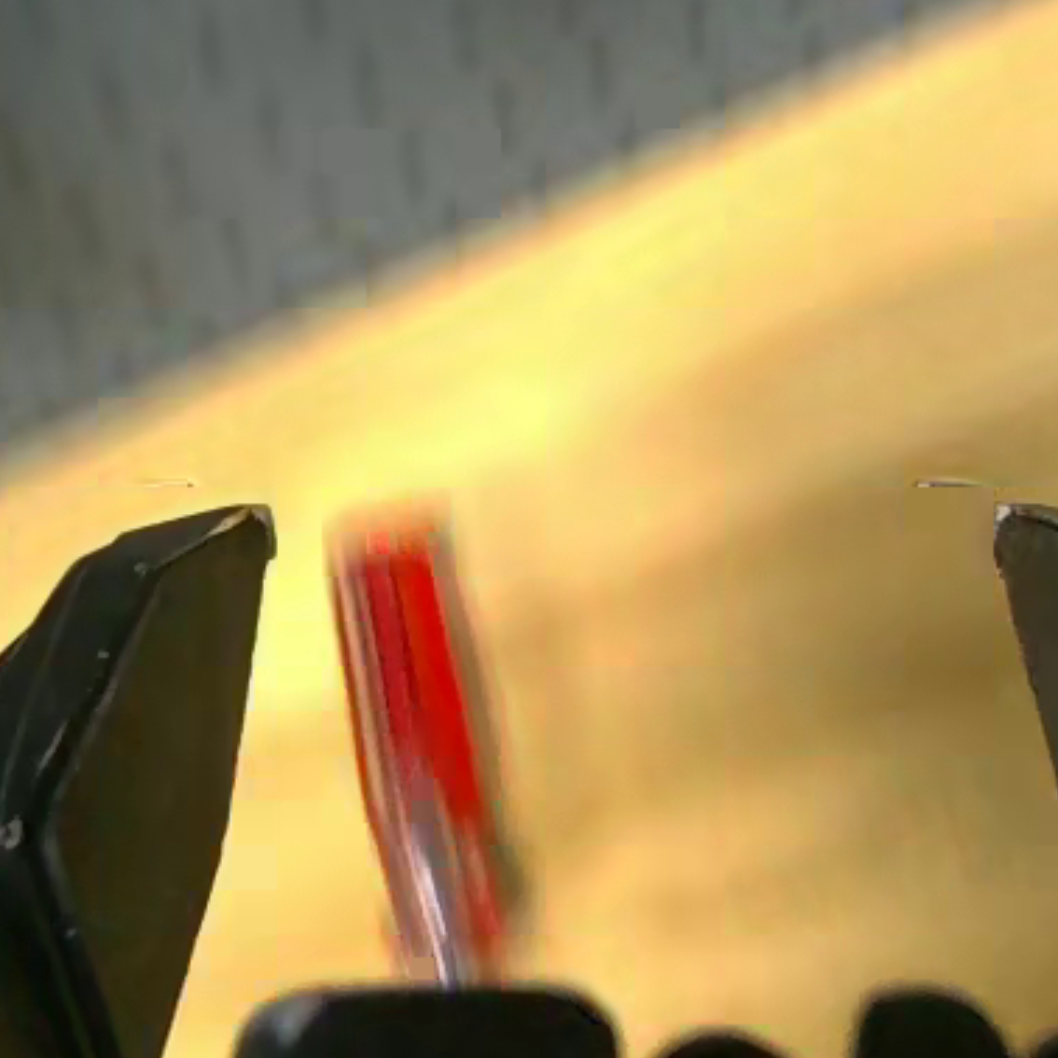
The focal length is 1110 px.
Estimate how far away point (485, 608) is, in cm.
23.2
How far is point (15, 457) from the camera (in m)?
0.316
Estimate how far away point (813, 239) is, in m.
0.249
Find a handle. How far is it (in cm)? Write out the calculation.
Location: (421, 740)
Opposite edges: (355, 756), (491, 733)
Size in the image = sqrt((491 - 355)^2 + (756 - 733)^2) = 138 px
True size: about 2.6 cm
Distance from the camera = focal length * true size / size in the image = 1110 * 2.6 / 138 = 20.9 cm
